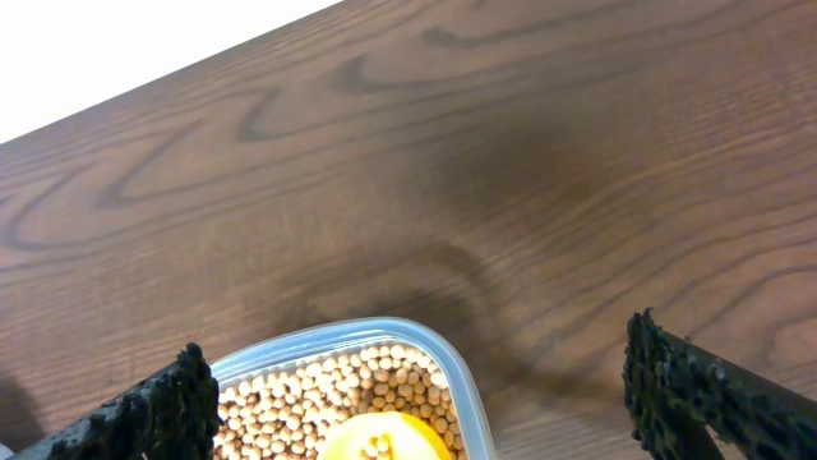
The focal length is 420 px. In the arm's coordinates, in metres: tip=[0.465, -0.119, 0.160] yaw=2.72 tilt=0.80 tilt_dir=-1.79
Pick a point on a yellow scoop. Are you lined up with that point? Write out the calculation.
Yellow scoop: at (359, 435)
Spot straight below the gripper: (450, 381)
Error right in the picture: about -0.041 m
Error up in the picture: about -0.023 m
Picture right, in the arm's axes = (cos(yaw), sin(yaw)) = (cos(2.72), sin(2.72)) = (-0.912, 0.409)
Picture up, in the arm's axes = (-sin(yaw), cos(yaw)) = (-0.409, -0.912)
Move = error right * picture right + error up * picture up = -0.041 * (-0.912, 0.409) + (-0.023) * (-0.409, -0.912) = (0.047, 0.004) m
Goal = tip + move = (0.465, -0.119) + (0.047, 0.004) = (0.512, -0.115) m
Distance to move = sqrt(0.047^2 + 0.004^2) = 0.047 m
Lined up (within 0.02 m)? 0.047 >= 0.02, so no
